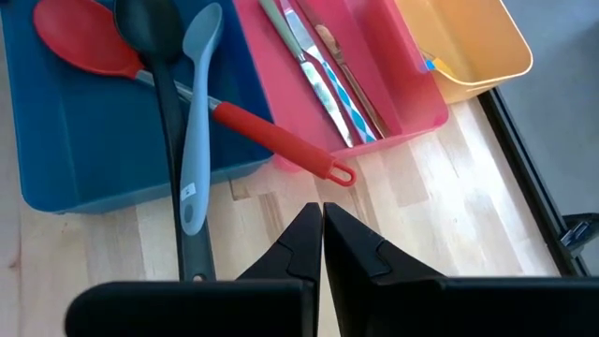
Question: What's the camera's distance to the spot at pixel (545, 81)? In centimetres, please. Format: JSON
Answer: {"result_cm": 181}

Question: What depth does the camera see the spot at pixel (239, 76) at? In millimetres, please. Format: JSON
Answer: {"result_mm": 307}

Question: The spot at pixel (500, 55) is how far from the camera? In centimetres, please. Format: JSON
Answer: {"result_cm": 38}

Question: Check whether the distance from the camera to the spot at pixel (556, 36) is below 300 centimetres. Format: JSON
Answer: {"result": true}

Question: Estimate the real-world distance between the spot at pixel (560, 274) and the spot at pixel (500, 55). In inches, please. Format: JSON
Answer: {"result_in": 11}

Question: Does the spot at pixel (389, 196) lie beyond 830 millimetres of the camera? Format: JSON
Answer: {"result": false}

